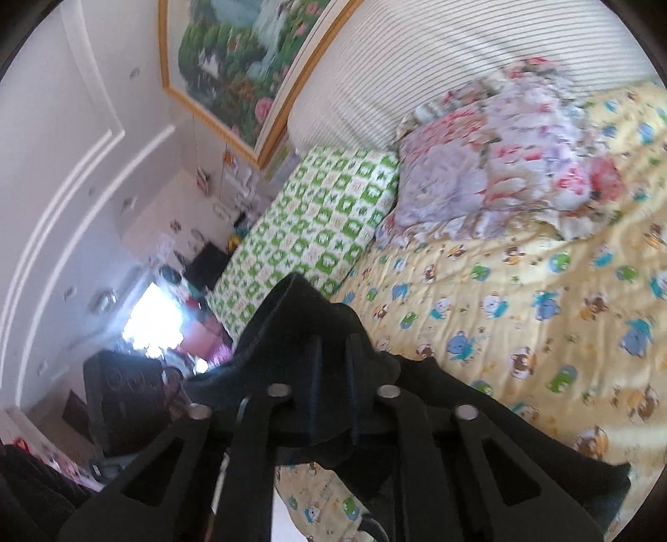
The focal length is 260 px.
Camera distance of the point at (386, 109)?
19.0 in
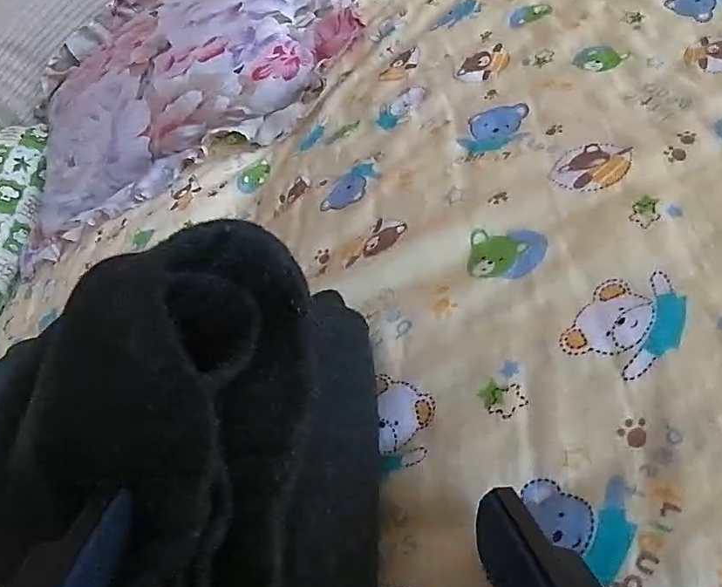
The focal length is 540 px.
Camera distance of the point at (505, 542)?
3.6 in
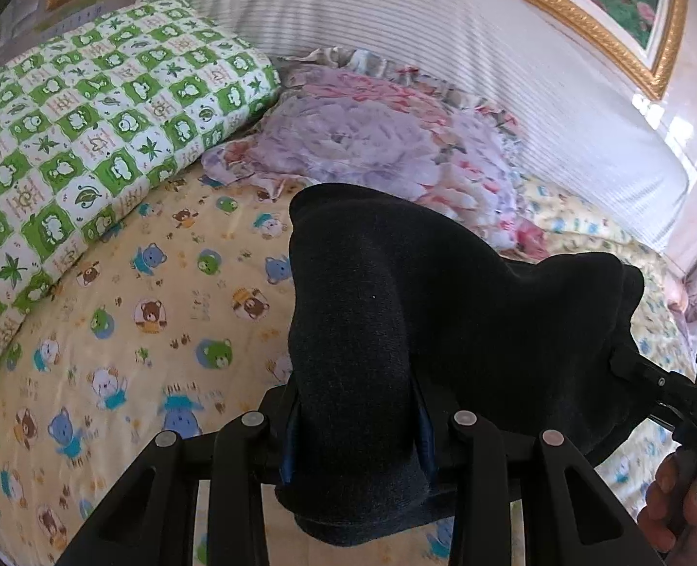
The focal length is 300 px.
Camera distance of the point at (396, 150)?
13.0 in
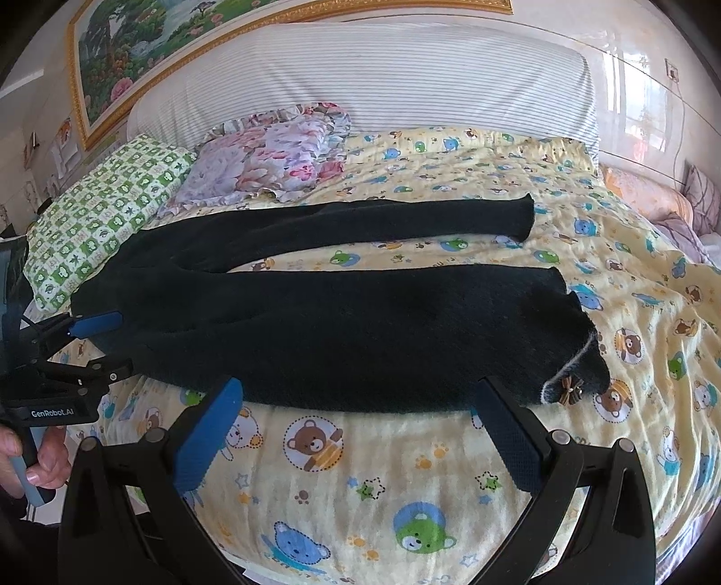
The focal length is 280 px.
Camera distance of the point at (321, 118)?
22.0 in
